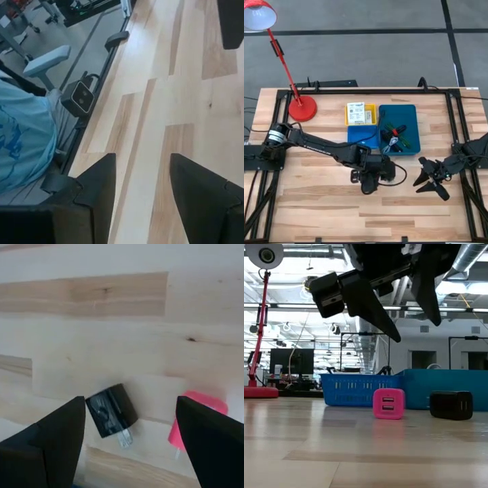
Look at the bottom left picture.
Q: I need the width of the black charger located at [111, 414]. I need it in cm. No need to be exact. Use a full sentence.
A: Width-wise, the black charger located at [111, 414] comes in at 4 cm.
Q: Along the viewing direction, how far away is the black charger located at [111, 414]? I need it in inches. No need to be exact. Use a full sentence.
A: The depth of the black charger located at [111, 414] is 7 in.
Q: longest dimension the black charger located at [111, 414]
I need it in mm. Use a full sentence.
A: The estimate for the length of the black charger located at [111, 414] is 55 mm.
